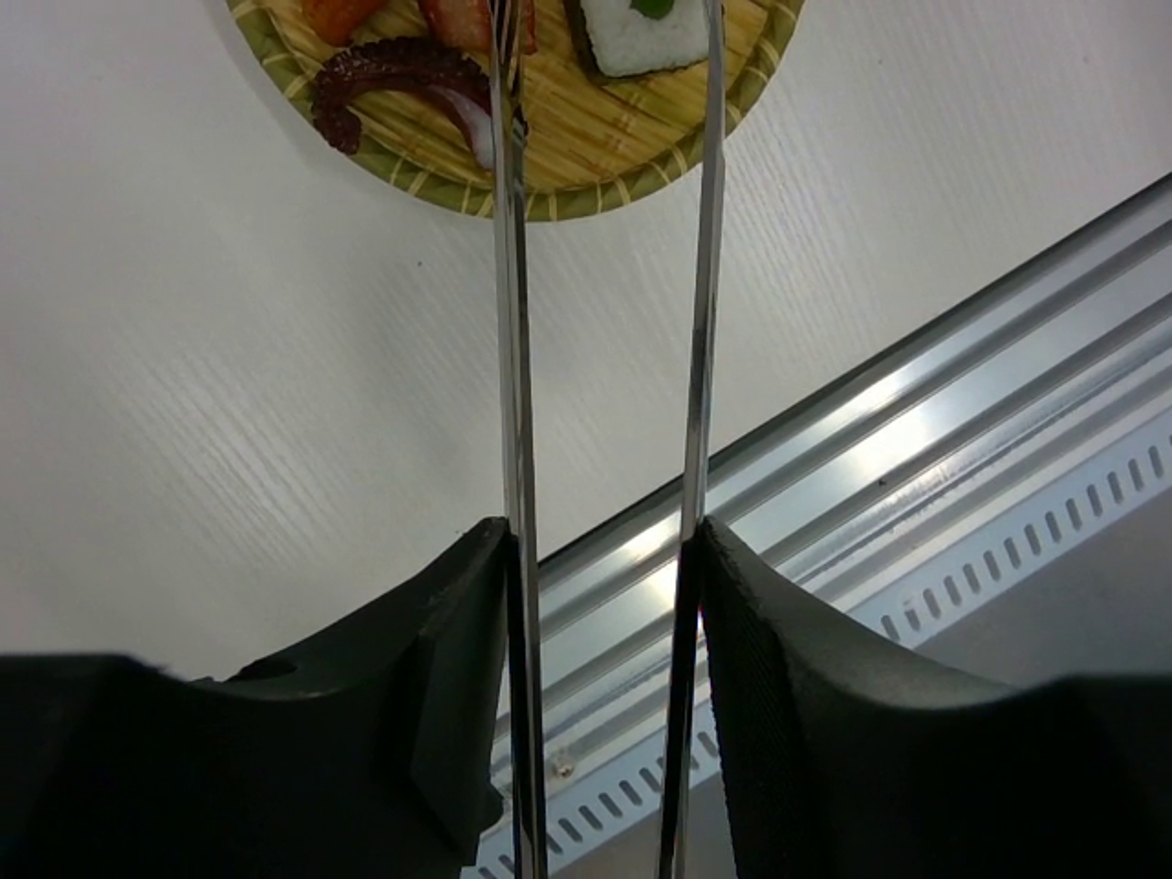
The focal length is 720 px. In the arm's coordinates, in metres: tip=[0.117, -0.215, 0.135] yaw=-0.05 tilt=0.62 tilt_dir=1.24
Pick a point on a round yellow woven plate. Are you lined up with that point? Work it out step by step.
Round yellow woven plate: pixel (608, 145)
Where the gripper would land, going straight down: (540, 401)
Offset right in the image ~ 0.024 m
Offset up in the image ~ 0.087 m
Image right, in the arm's axes = (cos(yaw), sin(yaw)) = (cos(-0.05), sin(-0.05)) = (0.999, -0.050)
Image up, in the arm's axes = (-sin(yaw), cos(yaw)) = (0.050, 0.999)
Move = offset right * image right + offset up * image up = 0.024 * (0.999, -0.050) + 0.087 * (0.050, 0.999) = (0.028, 0.086) m
Goal = tip + move = (0.117, -0.215) + (0.028, 0.086) = (0.145, -0.129) m
Distance to move = sqrt(0.028**2 + 0.086**2) = 0.090 m
Lined up (within 0.02 m)? 0.090 >= 0.02, so no
